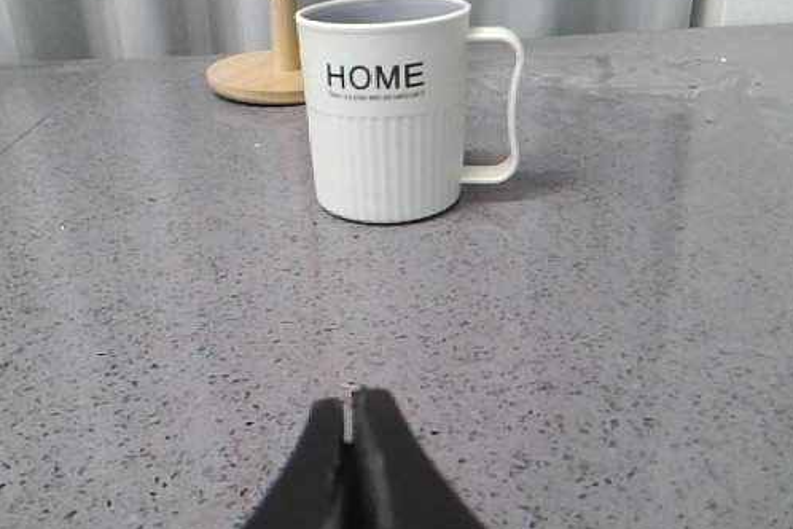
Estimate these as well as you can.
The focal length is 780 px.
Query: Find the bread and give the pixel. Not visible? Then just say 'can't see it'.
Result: can't see it
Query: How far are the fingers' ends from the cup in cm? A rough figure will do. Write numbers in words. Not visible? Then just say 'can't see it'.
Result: Twenty-six centimetres.
